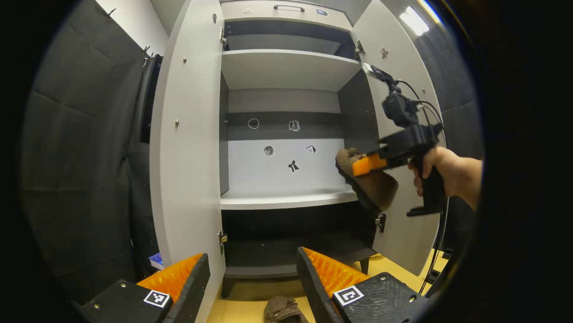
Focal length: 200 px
- At what distance from the camera does point (194, 272) appear, in mm?
= 108
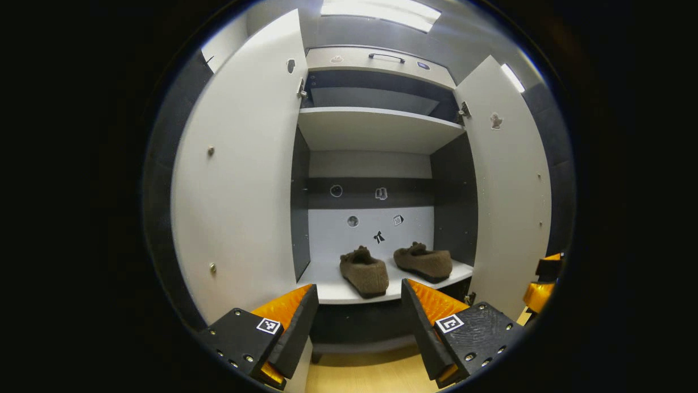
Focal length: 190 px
- At what distance from the camera does point (324, 82) appear, in mm?
= 422
